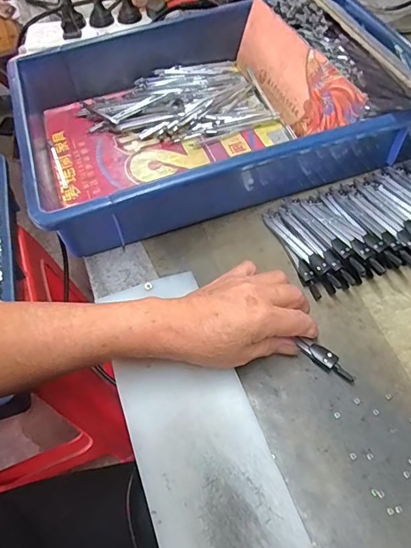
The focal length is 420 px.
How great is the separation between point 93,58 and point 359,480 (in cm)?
53.4

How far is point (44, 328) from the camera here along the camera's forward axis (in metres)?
0.296

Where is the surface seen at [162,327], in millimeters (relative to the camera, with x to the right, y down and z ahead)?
(-31, 39, 301)

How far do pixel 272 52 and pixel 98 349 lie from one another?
0.413m

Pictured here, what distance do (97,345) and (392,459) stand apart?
0.228 metres

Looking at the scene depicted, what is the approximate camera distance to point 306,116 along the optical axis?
0.474 metres

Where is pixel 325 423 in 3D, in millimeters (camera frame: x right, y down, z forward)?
(91, 114, 314)

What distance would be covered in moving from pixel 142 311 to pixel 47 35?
0.521m

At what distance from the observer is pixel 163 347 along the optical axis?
30.2 cm

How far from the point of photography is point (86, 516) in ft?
1.270

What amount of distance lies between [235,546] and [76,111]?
510 millimetres

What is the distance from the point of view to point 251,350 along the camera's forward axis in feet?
1.042

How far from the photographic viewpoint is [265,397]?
0.329 meters

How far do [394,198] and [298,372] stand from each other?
0.667 feet

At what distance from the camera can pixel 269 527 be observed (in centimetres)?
27.0

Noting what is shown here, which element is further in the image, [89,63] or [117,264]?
[89,63]

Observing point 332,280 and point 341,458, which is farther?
point 332,280

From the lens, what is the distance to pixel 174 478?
0.289 metres

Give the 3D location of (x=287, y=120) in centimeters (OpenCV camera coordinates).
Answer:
(9.6, -17.9, 50.1)

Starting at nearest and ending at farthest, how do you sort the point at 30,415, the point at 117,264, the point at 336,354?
the point at 336,354, the point at 117,264, the point at 30,415

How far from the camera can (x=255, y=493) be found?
0.924ft

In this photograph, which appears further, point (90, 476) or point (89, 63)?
point (89, 63)

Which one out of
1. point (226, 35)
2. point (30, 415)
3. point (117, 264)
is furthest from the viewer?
point (30, 415)
